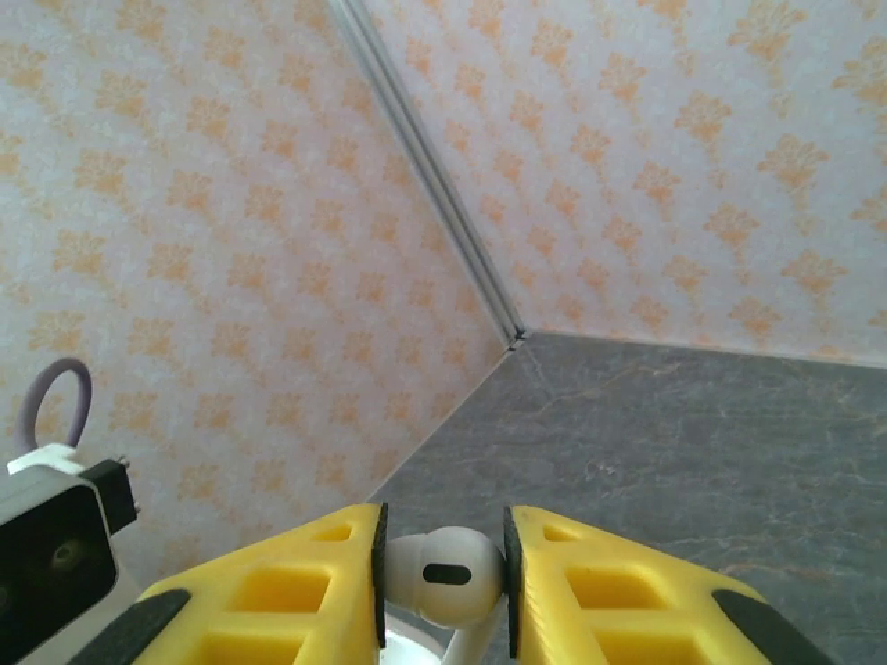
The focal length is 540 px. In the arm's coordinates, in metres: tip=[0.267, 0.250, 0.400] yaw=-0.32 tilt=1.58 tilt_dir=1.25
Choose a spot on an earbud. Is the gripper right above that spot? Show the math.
Earbud: at (445, 574)
Where the gripper would land: (451, 531)
Offset right in the image ≈ -0.002 m
Offset up in the image ≈ -0.007 m
Image right, in the arm's axes = (cos(yaw), sin(yaw)) = (cos(-0.32), sin(-0.32)) = (0.949, -0.315)
Image up, in the arm's axes = (-sin(yaw), cos(yaw)) = (0.315, 0.949)
Move = offset right × image right + offset up × image up = -0.002 × (0.949, -0.315) + (-0.007) × (0.315, 0.949) = (-0.004, -0.006) m
Target = tip + move = (0.267, 0.250) + (-0.004, -0.006) = (0.263, 0.244) m
Distance to move = √((-0.004)² + (-0.006)²) = 0.007 m
Lined up (within 0.02 m)? 0.007 < 0.02, so yes
